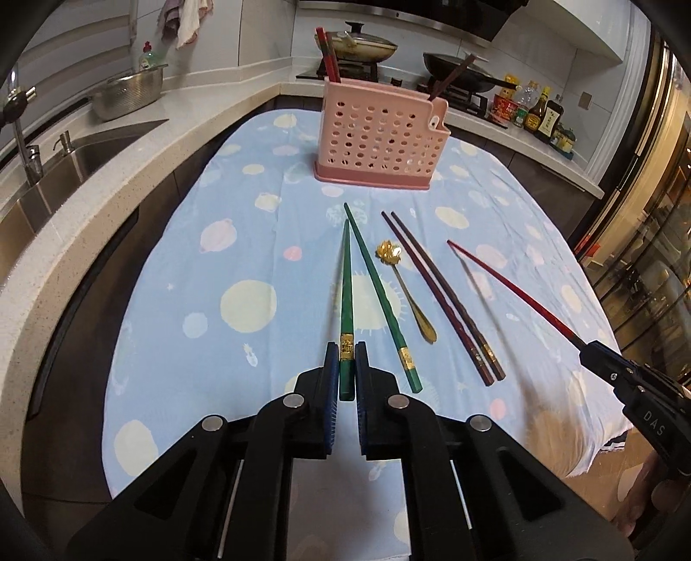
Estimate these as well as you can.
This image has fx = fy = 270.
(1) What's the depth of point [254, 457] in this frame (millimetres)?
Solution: 50 mm
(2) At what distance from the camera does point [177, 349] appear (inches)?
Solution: 7.1 in
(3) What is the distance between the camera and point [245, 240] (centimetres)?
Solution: 26.4 cm
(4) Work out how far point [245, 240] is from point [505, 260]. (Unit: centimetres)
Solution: 32.9 cm
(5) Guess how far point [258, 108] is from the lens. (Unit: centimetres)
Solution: 53.8 cm
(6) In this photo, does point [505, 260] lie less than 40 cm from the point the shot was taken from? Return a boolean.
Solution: true
